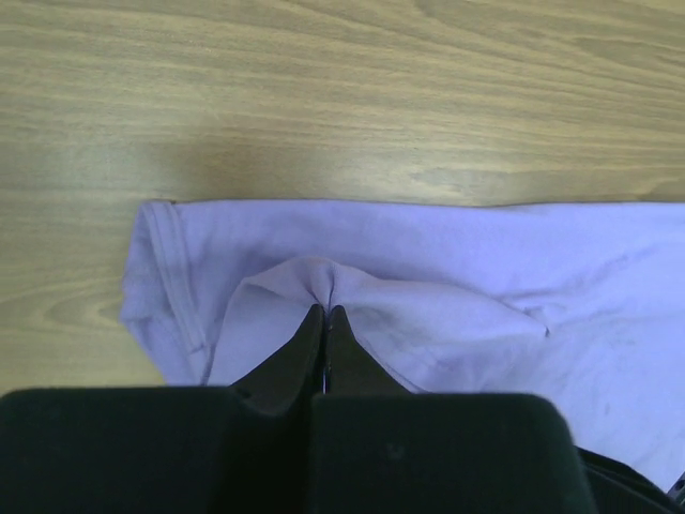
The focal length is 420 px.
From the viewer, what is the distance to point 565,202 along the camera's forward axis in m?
0.29

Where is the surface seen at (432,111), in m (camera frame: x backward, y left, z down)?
(-0.246, -0.051, -0.089)

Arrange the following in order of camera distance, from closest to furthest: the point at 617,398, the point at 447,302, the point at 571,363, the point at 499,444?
1. the point at 499,444
2. the point at 447,302
3. the point at 571,363
4. the point at 617,398

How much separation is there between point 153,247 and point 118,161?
45 millimetres

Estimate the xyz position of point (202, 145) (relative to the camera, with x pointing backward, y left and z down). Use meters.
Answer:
(-0.210, 0.072, -0.059)

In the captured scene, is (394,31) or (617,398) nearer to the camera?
(394,31)

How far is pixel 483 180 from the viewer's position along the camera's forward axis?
26.6 centimetres

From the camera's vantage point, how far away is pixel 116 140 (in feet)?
0.65

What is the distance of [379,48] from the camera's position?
0.23 metres

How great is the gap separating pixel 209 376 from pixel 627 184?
0.32 meters

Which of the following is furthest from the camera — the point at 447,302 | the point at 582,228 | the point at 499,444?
the point at 582,228

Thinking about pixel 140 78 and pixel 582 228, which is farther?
pixel 582 228

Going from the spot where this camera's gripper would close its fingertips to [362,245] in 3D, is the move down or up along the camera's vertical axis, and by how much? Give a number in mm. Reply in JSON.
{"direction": "up", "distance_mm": 26}

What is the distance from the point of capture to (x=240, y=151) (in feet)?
0.71

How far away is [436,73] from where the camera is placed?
9.52 inches

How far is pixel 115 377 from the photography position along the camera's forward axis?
21.9 centimetres

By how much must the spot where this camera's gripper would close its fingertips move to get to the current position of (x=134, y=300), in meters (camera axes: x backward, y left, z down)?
(-0.056, 0.099, 0.002)

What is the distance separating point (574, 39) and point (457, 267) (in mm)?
165

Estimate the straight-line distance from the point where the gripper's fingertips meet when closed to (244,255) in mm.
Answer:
89

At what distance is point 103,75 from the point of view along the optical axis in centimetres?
19.1

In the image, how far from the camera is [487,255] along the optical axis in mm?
274

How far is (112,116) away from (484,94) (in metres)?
0.21

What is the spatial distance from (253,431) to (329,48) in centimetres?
21.9

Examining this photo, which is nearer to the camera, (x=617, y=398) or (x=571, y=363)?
(x=571, y=363)

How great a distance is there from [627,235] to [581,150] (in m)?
0.08

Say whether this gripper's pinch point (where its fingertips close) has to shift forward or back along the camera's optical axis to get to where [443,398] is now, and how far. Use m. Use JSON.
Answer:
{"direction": "back", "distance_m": 0.116}

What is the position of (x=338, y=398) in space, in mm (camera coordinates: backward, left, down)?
(-34, 1, 11)
